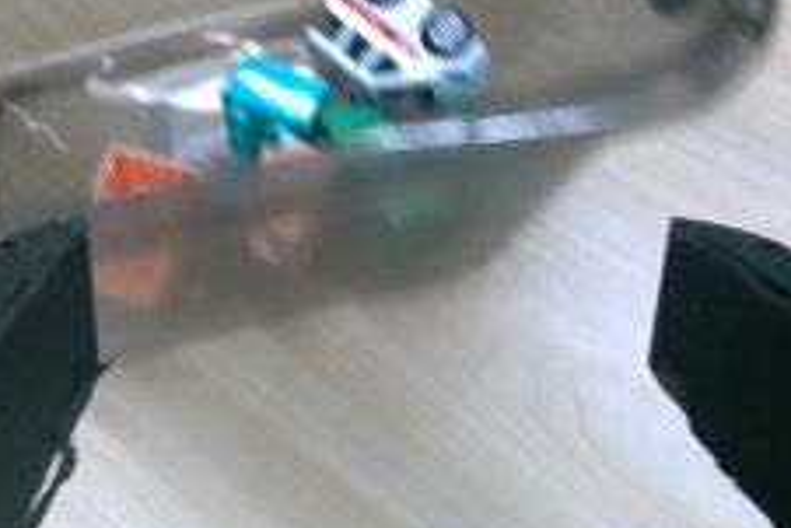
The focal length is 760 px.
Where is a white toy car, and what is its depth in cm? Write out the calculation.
Pixel: (393, 43)
Edge pixels: (356, 95), (430, 2)
Span in the image = √((430 − 356)² + (95 − 2)²) = 119 px
Actual span ≈ 3.9 cm
Distance from the camera = focal length × actual span ÷ span in the image = 760 × 3.9 ÷ 119 = 24.9 cm
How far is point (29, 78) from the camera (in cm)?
29.8
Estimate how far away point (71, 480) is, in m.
0.24
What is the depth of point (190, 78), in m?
0.30
